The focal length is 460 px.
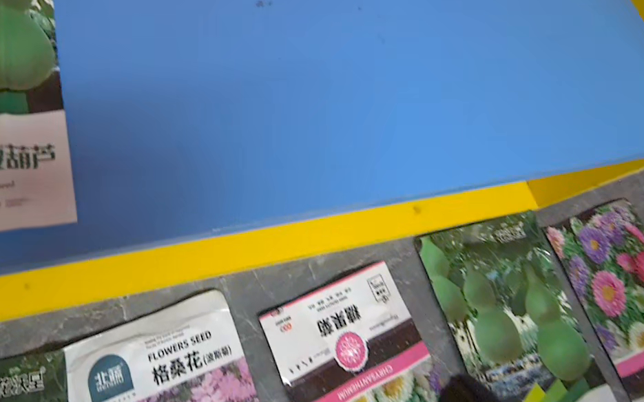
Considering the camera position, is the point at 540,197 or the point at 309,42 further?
the point at 540,197

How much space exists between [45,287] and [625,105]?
1.197ft

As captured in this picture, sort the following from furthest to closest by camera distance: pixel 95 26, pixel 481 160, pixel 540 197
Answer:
1. pixel 540 197
2. pixel 481 160
3. pixel 95 26

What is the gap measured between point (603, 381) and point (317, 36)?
0.350 m

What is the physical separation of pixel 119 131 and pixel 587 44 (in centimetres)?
29.0

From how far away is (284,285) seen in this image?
349 millimetres

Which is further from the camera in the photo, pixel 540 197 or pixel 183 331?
pixel 540 197

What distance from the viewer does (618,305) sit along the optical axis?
467 millimetres

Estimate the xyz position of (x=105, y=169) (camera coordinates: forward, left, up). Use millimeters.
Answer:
(174, 87, 11)

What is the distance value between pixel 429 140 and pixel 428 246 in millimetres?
170

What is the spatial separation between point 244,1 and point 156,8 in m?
0.047

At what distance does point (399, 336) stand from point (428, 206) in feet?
0.326

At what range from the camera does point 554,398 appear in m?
0.410

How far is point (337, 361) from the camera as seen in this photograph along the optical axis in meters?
0.348

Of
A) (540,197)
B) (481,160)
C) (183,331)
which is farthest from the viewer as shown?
(540,197)

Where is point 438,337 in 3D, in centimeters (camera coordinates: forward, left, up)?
(38.9, -8.0, -9.2)

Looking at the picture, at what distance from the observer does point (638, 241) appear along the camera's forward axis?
1.642ft

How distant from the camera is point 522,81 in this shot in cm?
29.0

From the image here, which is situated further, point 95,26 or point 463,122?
point 463,122

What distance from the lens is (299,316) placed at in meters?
0.344

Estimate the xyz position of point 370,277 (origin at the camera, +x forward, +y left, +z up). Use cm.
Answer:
(37.6, -3.2, -5.2)

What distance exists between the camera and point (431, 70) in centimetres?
26.5

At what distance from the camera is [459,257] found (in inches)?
16.30
